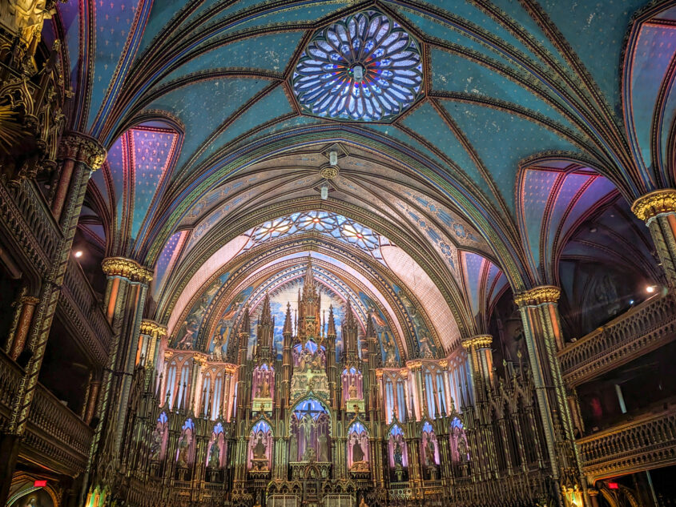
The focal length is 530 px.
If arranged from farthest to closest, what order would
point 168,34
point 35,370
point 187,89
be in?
point 187,89, point 168,34, point 35,370

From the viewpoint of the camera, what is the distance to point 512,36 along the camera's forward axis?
13.5m

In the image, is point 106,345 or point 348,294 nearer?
point 106,345

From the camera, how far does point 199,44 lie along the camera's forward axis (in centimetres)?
1307

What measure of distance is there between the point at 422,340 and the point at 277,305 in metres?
7.54

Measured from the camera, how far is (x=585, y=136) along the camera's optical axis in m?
14.0

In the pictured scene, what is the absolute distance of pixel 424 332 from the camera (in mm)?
24556

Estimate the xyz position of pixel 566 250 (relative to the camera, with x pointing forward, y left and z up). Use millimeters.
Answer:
(20476, -8794, 122)

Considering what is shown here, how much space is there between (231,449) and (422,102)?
1522 cm

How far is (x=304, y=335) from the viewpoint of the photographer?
79.9ft

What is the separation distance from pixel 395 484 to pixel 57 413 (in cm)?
1520

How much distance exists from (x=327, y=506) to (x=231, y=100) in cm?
1560

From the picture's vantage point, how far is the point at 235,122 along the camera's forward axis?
54.2ft

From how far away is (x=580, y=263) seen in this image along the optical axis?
21.1 m

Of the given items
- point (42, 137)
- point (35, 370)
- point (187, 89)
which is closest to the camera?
point (42, 137)

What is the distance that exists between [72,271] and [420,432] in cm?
1609

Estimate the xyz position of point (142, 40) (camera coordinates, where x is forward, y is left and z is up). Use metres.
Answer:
(11.47, 4.22, 4.61)

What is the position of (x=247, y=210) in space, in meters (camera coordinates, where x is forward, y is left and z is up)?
(21.93, 3.76, 1.79)

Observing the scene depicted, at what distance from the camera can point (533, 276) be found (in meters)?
17.0

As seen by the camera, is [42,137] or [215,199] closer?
[42,137]

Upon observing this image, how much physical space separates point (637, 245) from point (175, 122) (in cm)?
1572

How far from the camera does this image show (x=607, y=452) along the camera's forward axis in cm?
1342
